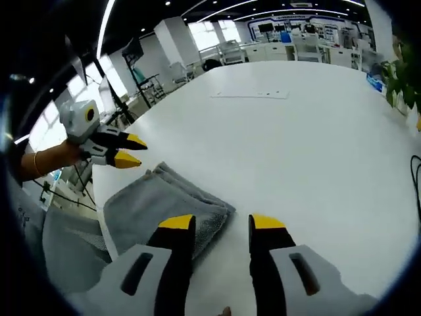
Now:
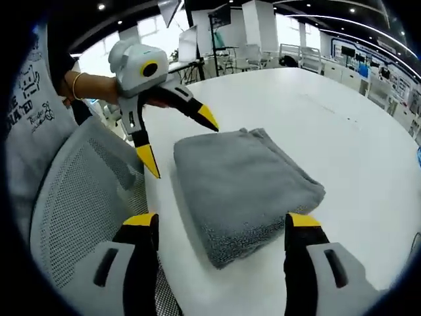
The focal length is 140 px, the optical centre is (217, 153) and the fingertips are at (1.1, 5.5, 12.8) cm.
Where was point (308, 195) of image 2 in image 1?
[203, 219]
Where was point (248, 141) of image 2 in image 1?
[151, 182]
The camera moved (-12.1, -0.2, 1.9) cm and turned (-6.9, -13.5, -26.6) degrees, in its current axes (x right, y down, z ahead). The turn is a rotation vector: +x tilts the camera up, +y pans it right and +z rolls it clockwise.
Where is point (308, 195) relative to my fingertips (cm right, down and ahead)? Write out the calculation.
Same point in image 1: (203, 219)
Lens distortion: too large to triangulate
Depth ≈ 14.0 cm
Right of the camera ≈ 11.3 cm
Down from the camera ≈ 5.2 cm
From the fingertips = (right, down, depth) − fingertips = (11.3, 5.2, 14.0) − (1.1, 5.5, 12.8) = (10.2, -0.3, 1.2) cm
Is that point where the fingertips would close? no
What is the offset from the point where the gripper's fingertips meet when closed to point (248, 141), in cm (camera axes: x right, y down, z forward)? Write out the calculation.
Same point in image 1: (151, 182)
Lens distortion: too large to triangulate
Depth ≈ 23.3 cm
Right of the camera ≈ 5.3 cm
Down from the camera ≈ -2.1 cm
From the fingertips = (right, down, depth) − fingertips = (5.3, -2.1, 23.3) − (1.1, 5.5, 12.8) = (4.2, -7.6, 10.5) cm
Is that point where the fingertips would close? no
